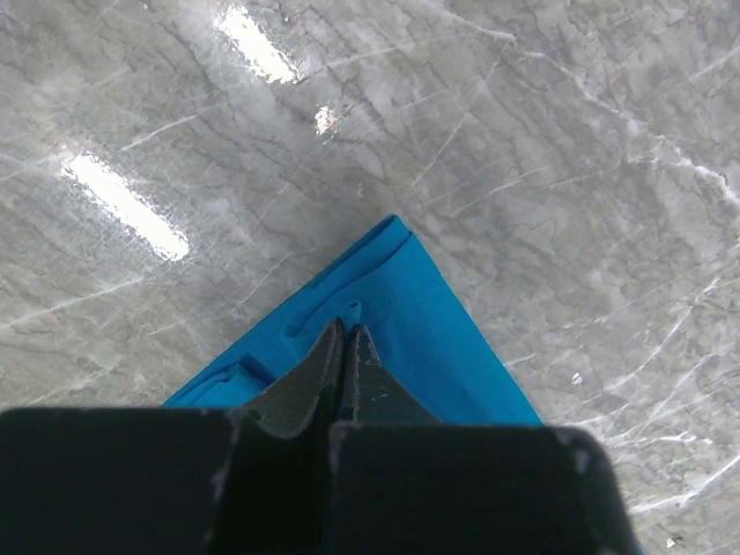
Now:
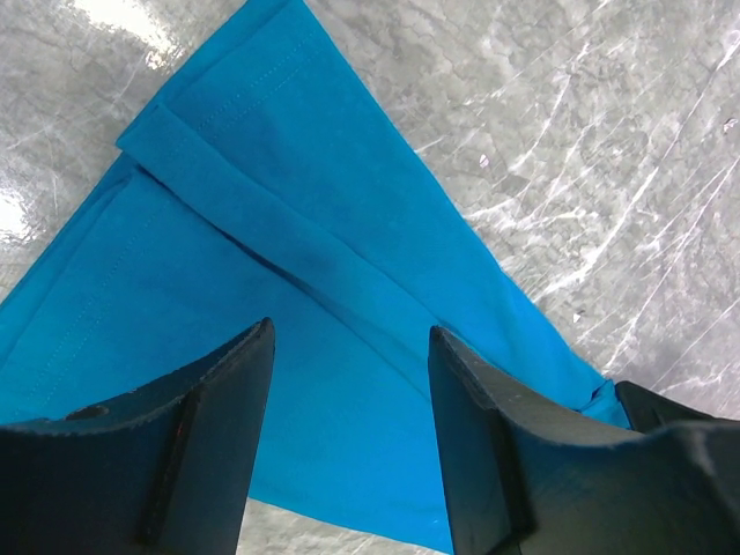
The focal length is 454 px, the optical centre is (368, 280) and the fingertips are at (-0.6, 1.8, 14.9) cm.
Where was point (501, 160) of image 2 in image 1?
[597, 379]
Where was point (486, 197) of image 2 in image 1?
[574, 411]
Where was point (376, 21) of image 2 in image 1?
[482, 254]
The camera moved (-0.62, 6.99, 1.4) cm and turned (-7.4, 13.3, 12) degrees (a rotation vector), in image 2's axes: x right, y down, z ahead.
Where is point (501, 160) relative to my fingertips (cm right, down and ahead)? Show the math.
Match in image 1: (597, 379)
Lens distortion: small
Corrected for the turn = (597, 379) rotated by (7.4, -13.3, -12) degrees = (483, 279)
Disparity in y = 279 - 160 = 119 px
Pixels from centre = 279 - 280 = -1 px
Depth = (focal length * move down - pixels from centre * move ahead) / disparity = (454 * 6.99 - (-1) * 1.4) / 119 = (3173.46 - (-1.4)) / 119 = 3174.86 / 119 = 26.7 cm
Right of the camera = (x - centre x) * depth / focal length = (501 - 368) * 26.7 / 454 = 7.8 cm
Down from the camera = (y - centre y) * depth / focal length = (160 - 280) * 26.7 / 454 = -7.1 cm
Offset = (right, down, depth) - fingertips = (7.8, -7.1, 26.7) - (-0.6, 1.8, 14.9) = (8.4, -8.9, 11.8) cm
Between the fingers? no
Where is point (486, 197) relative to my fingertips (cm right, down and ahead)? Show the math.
Match in image 1: (574, 411)
Lens distortion: small
Corrected for the turn = (574, 411) rotated by (7.4, -13.3, -12) degrees = (469, 312)
Disparity in y = 312 - 197 = 115 px
Pixels from centre = 312 - 280 = 32 px
Depth = (focal length * move down - pixels from centre * move ahead) / disparity = (454 * 6.99 - 32 * 1.4) / 115 = (3173.46 - 44.8) / 115 = 3128.66 / 115 = 27.2 cm
Right of the camera = (x - centre x) * depth / focal length = (486 - 368) * 27.2 / 454 = 7.1 cm
Down from the camera = (y - centre y) * depth / focal length = (197 - 280) * 27.2 / 454 = -5.0 cm
Offset = (right, down, depth) - fingertips = (7.1, -5.0, 27.2) - (-0.6, 1.8, 14.9) = (7.7, -6.8, 12.3) cm
Between the fingers? no
